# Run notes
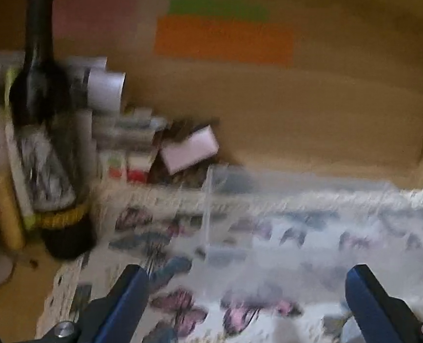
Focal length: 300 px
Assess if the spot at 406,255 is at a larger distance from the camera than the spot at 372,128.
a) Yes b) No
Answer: b
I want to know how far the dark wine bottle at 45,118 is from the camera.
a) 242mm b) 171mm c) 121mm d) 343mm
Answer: a
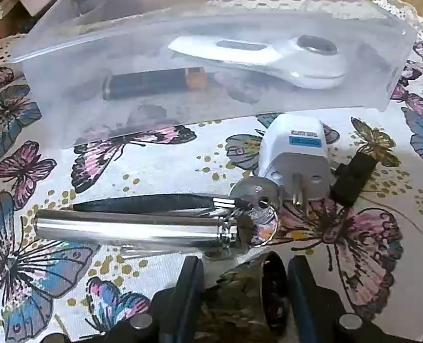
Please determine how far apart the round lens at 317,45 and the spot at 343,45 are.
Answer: 19mm
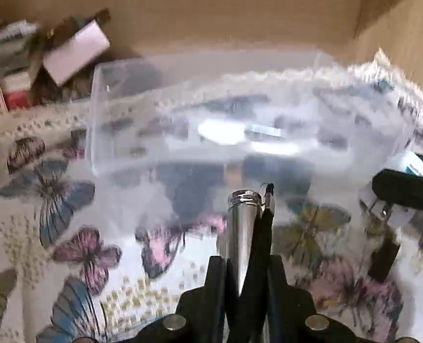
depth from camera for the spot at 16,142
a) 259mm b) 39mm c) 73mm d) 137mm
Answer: a
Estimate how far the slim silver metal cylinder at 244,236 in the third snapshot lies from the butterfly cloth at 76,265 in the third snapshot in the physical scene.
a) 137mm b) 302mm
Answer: a
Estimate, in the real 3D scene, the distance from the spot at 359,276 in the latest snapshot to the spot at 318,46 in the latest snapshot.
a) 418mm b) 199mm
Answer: a
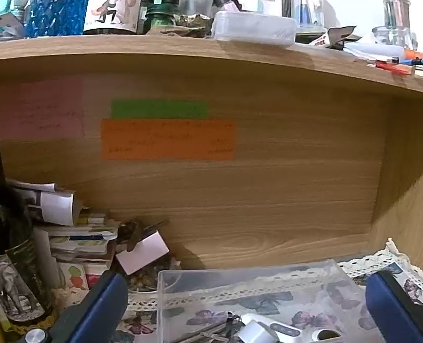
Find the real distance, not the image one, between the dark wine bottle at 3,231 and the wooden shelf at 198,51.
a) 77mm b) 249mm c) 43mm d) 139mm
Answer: b
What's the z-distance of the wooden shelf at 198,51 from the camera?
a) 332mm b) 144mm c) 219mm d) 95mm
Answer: c
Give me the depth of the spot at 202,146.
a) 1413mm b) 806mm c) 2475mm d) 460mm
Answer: d
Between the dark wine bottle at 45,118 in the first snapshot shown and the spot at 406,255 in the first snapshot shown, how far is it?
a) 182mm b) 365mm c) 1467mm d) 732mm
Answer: b
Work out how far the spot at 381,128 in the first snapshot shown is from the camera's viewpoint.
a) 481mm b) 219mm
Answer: a
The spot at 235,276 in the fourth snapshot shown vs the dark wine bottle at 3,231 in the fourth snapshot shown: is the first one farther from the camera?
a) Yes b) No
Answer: a
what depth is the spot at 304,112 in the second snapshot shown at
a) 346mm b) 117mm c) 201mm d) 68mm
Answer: c
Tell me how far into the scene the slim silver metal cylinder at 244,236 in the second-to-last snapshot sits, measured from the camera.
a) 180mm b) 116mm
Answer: b
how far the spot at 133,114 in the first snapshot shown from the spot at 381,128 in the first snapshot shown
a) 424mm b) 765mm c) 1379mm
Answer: a
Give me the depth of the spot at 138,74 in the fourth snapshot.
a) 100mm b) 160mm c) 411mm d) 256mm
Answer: c
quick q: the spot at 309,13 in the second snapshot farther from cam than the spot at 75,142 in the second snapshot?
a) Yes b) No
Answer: b
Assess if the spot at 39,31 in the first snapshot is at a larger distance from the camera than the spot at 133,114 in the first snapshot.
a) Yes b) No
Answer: b
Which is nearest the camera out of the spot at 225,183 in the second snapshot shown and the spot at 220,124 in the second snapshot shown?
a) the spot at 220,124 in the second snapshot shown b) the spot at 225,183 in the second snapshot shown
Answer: b
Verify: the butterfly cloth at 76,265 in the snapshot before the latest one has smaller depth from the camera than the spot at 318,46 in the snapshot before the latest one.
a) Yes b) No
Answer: a
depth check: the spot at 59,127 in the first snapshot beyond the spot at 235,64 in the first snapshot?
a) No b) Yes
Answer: a
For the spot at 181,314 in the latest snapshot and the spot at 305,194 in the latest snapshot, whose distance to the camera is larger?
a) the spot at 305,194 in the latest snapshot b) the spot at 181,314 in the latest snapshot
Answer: a
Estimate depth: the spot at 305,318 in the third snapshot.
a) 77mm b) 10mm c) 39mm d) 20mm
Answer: a
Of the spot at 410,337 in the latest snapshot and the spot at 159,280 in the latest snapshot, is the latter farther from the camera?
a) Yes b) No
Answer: a
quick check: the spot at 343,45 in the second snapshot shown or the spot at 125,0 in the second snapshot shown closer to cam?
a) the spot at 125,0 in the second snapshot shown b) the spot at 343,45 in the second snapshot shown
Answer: b
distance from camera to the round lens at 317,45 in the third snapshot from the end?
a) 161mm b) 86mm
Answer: a
